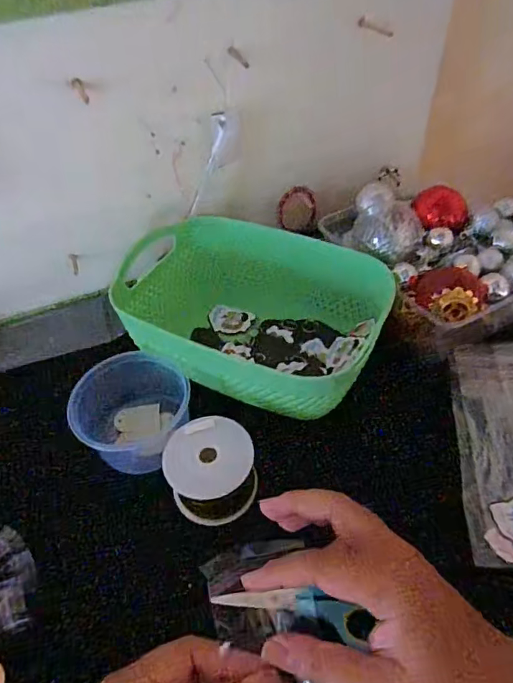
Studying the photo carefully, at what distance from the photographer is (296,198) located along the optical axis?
56.9 cm

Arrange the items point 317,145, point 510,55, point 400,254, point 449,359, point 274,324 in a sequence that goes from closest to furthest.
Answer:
point 449,359 < point 400,254 < point 274,324 < point 317,145 < point 510,55

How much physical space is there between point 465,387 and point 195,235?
295 mm

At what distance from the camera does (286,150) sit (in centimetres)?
53.6

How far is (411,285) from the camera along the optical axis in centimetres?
43.1

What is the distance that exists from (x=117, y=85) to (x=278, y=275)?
264mm

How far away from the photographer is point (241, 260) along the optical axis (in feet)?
1.638

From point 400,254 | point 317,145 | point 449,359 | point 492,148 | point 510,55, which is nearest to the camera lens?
point 449,359

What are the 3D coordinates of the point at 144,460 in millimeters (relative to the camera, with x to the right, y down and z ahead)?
(-97, 103, 411)

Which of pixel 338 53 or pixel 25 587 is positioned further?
pixel 338 53

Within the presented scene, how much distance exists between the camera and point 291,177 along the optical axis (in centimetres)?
55.7

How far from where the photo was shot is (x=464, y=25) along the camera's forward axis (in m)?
0.849

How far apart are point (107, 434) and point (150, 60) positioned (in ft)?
1.238

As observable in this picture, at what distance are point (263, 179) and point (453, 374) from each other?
0.984 feet

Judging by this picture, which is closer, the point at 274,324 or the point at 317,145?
the point at 274,324

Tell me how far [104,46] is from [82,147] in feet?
0.347

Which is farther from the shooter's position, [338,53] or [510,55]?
[510,55]

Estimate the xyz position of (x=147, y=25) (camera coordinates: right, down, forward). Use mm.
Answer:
(-107, -312, 467)

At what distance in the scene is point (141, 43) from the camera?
47.7 centimetres

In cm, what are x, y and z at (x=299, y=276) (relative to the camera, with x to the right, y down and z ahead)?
(4.5, -6.7, 49.0)

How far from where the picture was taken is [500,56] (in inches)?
32.45

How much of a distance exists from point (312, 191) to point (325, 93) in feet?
0.347

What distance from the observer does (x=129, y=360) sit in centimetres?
43.4
